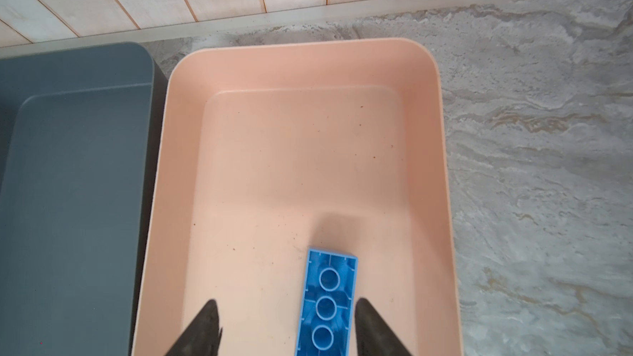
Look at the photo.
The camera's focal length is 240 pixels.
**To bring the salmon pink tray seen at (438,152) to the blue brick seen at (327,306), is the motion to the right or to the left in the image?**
left

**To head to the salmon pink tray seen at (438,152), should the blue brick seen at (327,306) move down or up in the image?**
up

